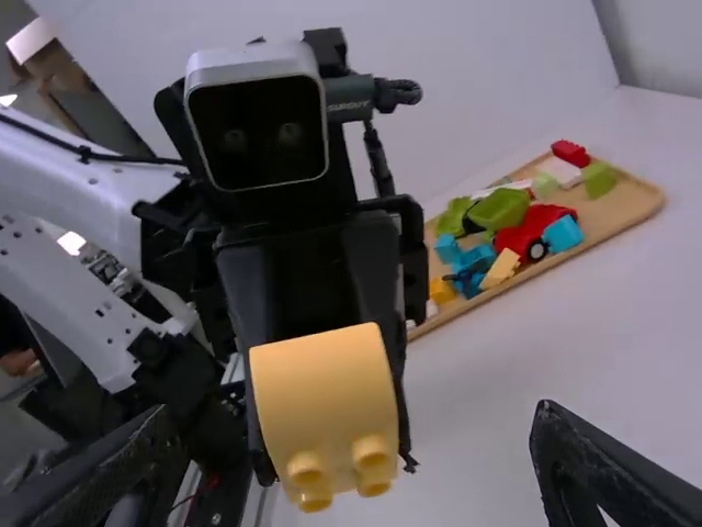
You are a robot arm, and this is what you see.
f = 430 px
<question>Is the width of the block seen at (326, 406) above 2.1 cm?</question>
<answer>Yes</answer>
